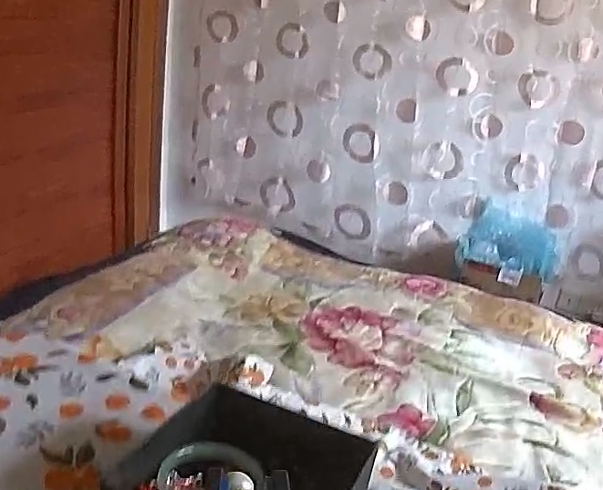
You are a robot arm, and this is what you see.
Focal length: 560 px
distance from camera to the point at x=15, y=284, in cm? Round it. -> Looks like 116 centimetres.
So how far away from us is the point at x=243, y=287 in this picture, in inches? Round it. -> 54 inches or so.
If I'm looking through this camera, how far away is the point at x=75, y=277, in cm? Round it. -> About 119 centimetres.
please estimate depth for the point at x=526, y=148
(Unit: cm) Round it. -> The camera is 196 centimetres from the point at x=526, y=148.
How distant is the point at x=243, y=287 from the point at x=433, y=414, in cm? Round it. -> My estimate is 60 centimetres.
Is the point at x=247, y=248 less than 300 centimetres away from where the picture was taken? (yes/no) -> Yes
